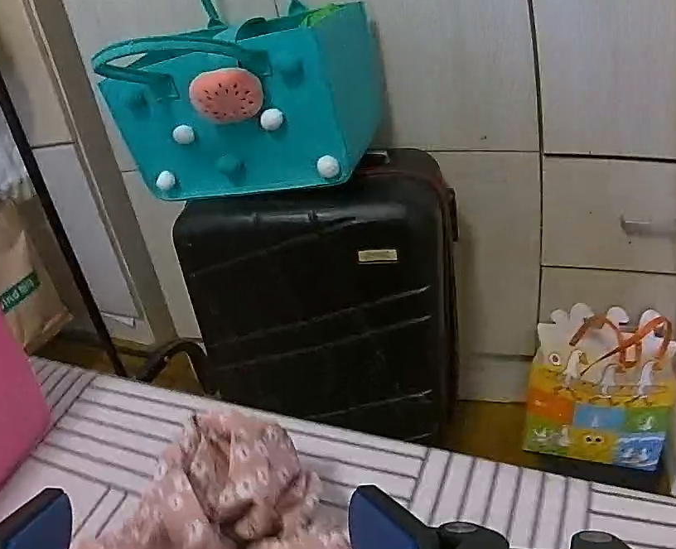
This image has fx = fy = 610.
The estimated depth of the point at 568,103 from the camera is 31.5 inches.
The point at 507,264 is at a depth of 37.8 inches.
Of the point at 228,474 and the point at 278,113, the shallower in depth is the point at 228,474.
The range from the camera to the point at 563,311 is 38.3 inches.
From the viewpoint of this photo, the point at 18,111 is 44.5 inches away.
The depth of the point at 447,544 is 3.7 inches.
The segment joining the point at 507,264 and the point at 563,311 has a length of 5.1 inches.
